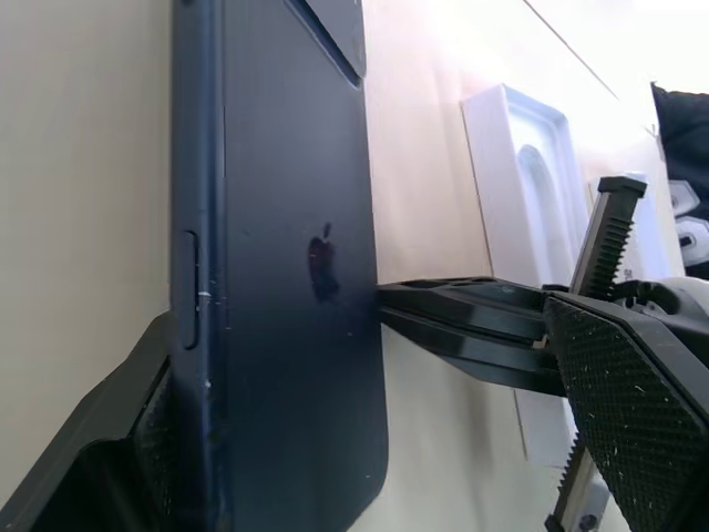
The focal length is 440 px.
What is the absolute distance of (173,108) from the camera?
68mm

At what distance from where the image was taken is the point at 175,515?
65mm

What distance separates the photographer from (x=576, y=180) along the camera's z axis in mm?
274

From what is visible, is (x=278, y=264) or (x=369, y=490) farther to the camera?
(x=369, y=490)

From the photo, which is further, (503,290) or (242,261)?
(503,290)

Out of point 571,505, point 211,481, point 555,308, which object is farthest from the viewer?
point 571,505

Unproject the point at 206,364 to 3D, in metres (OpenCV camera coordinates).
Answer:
(-0.022, 0.014, 0.065)

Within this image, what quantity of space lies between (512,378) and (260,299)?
0.085 meters

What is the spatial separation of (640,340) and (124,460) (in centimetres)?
7.8

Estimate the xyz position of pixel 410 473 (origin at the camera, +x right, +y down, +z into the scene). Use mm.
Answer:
(19, 72, 151)

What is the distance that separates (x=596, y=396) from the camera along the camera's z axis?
0.078m

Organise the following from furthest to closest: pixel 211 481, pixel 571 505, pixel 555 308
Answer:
pixel 571 505, pixel 555 308, pixel 211 481

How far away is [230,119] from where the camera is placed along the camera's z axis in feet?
0.245

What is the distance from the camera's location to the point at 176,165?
6.7 centimetres

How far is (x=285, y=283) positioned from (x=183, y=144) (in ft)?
0.107

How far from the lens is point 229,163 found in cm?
7.3

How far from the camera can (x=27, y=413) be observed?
0.081 metres

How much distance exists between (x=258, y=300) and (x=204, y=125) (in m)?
0.030

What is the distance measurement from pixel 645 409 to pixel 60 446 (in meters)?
0.084

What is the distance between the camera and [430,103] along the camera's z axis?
0.203 meters

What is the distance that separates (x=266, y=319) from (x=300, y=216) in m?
0.028

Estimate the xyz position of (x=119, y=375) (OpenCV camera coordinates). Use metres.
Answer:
(-0.037, 0.017, 0.067)

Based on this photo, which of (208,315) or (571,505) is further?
(571,505)
